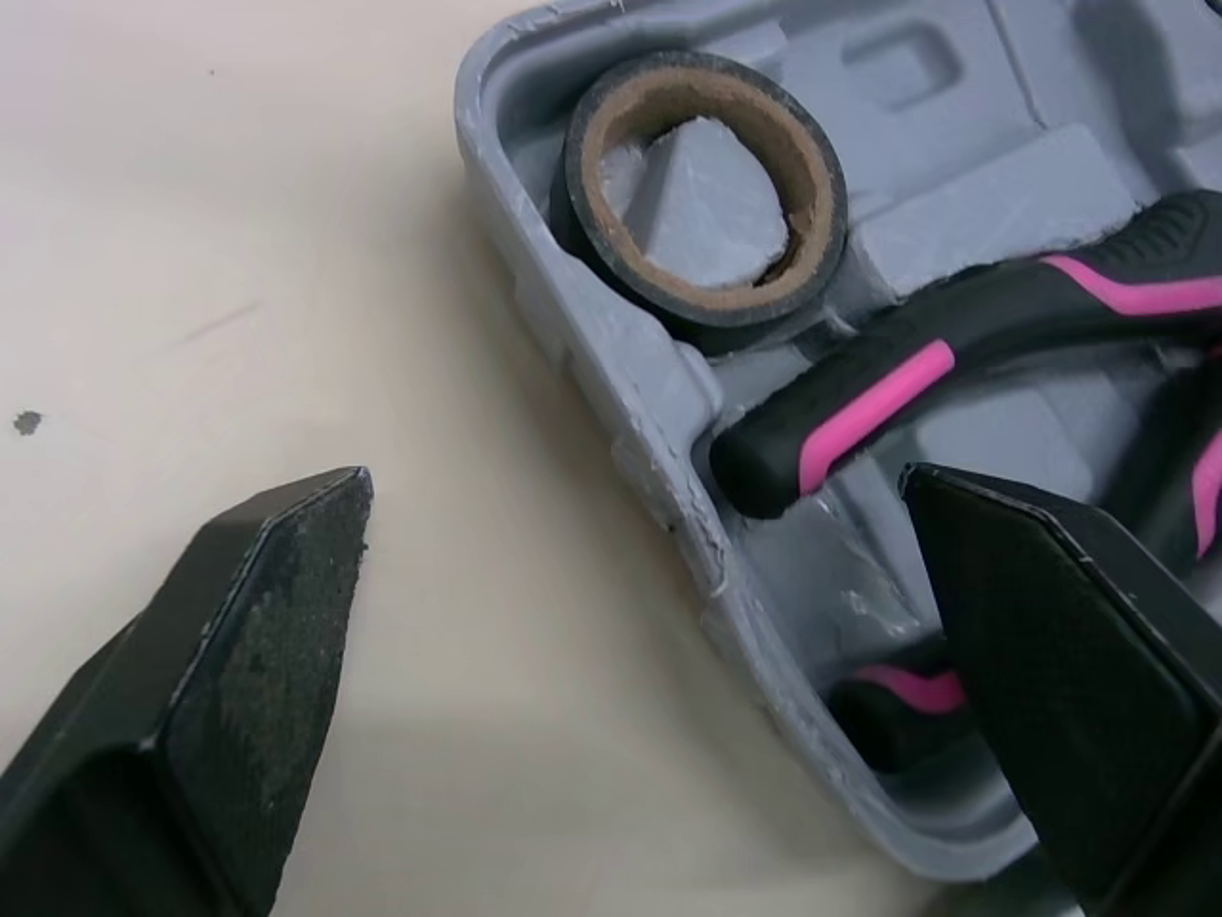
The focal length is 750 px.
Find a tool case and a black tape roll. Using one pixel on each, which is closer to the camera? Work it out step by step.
Tool case: pixel (999, 128), depth ≈ 13.4 cm
Black tape roll: pixel (652, 94), depth ≈ 10.4 cm
Compare the depths: 10.4 < 13.4
Closer to the camera: black tape roll
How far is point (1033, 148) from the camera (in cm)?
13.1
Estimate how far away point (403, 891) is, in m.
0.095
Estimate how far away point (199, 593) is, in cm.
6.3
